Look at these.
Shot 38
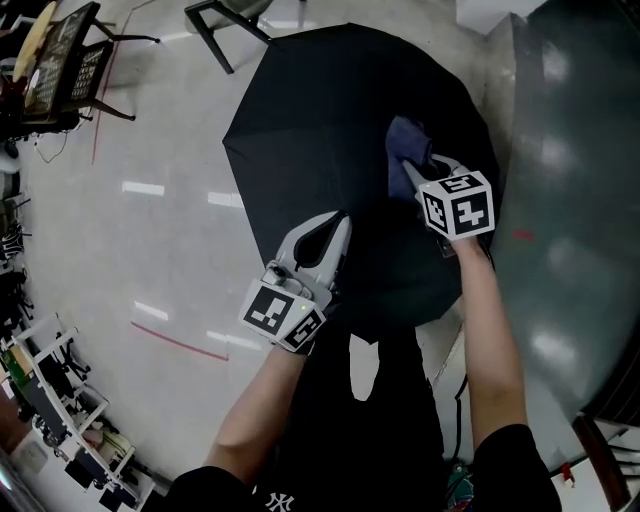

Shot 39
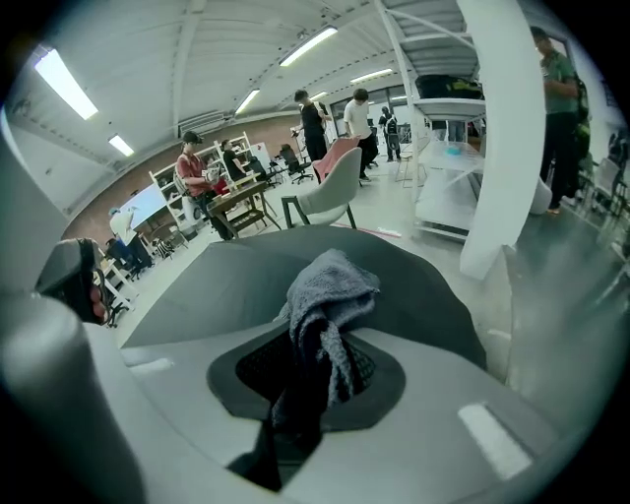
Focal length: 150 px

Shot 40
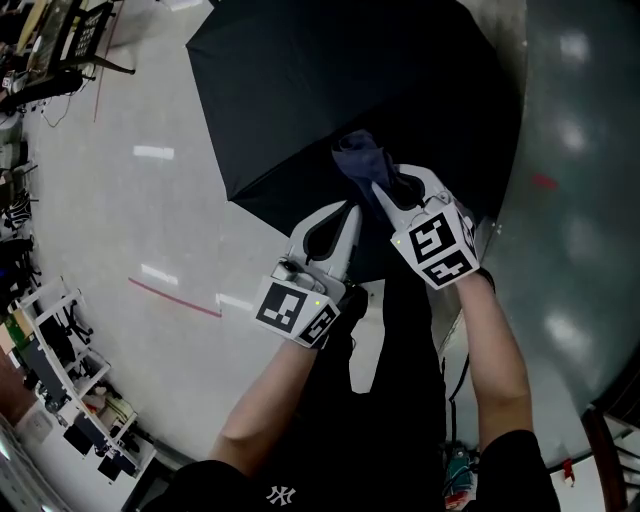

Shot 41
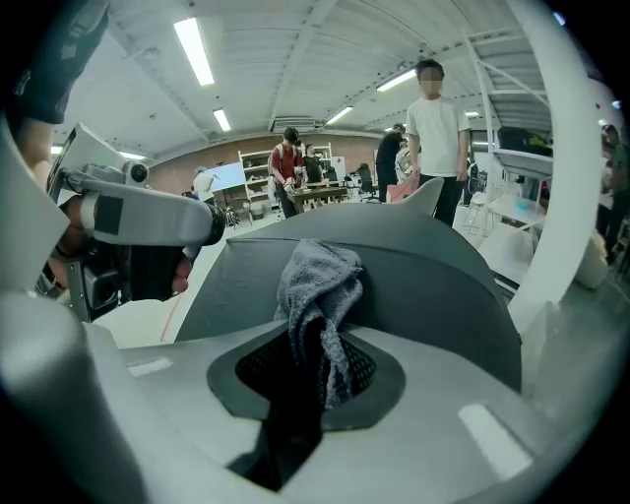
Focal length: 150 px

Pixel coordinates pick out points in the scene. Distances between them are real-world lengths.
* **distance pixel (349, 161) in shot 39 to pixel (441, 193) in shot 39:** 4.4 ft
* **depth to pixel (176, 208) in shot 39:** 10.9 ft
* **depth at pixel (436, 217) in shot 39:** 3.2 ft
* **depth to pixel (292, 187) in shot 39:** 12.1 ft
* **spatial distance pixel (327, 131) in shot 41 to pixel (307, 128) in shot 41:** 2.4 ft
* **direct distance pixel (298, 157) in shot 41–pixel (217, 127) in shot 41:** 11.7 ft
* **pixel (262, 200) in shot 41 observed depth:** 15.6 ft
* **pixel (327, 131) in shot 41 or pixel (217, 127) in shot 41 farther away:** pixel (327, 131) in shot 41
